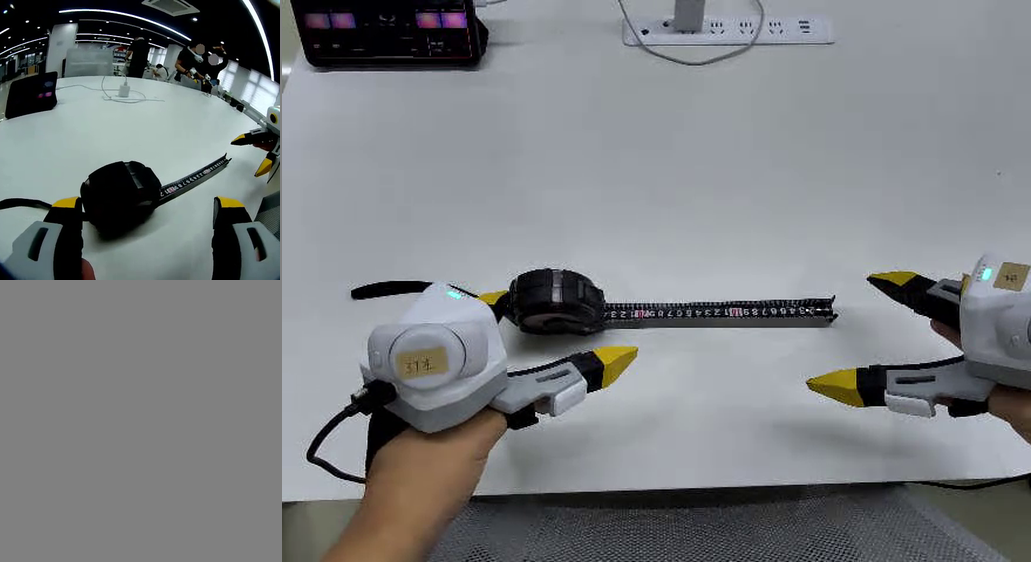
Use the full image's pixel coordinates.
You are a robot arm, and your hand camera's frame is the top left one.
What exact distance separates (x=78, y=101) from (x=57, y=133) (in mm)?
220

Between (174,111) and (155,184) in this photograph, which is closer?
(155,184)

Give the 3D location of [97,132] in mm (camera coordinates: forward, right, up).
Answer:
(285, -102, 18)

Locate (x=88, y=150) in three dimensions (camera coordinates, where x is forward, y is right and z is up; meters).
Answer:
(0.233, -0.104, -0.020)

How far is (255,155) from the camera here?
35.0cm

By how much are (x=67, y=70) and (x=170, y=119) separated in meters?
0.969

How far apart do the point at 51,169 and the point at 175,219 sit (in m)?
0.220

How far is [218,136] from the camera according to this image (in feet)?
1.326

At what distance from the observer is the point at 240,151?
348 millimetres

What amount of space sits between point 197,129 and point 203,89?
139.1 centimetres

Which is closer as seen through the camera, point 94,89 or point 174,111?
point 174,111

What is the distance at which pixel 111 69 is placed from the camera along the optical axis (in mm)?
994

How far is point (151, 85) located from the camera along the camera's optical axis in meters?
0.864

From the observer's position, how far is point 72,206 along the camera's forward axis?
0.079 metres

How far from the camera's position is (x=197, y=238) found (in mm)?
122

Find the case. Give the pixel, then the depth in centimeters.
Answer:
[120, 194], 9.1 centimeters

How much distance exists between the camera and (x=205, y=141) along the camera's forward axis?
34.7 cm

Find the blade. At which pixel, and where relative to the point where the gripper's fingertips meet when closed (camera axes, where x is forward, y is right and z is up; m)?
[195, 175], offset (0.101, 0.093, -0.009)

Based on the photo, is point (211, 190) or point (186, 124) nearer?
point (211, 190)
